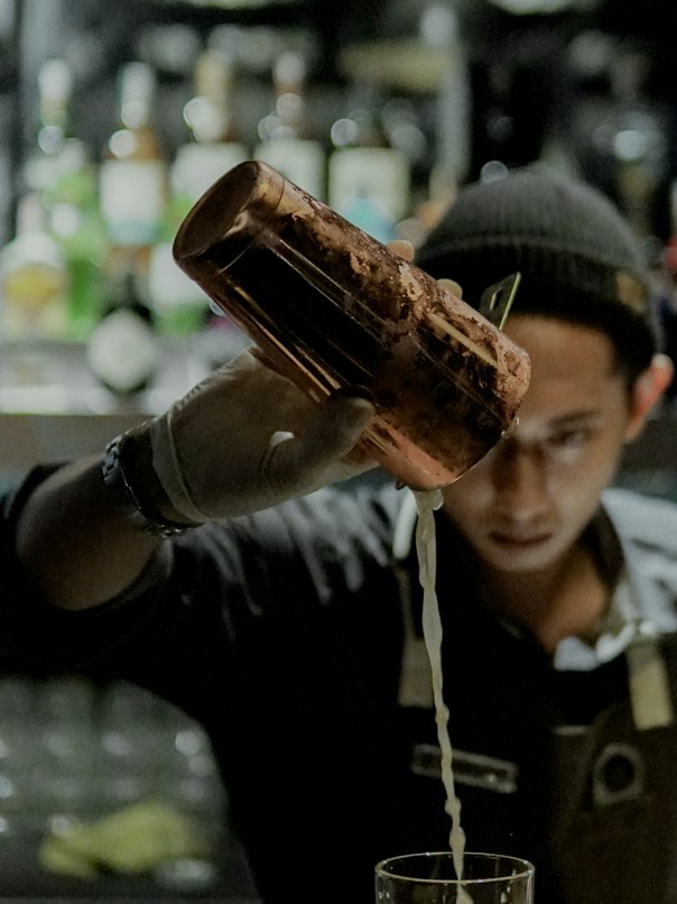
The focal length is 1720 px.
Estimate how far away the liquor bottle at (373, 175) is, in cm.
301.4
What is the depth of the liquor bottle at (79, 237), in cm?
301.8
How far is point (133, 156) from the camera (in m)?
2.957
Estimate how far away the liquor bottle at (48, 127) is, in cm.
303.7
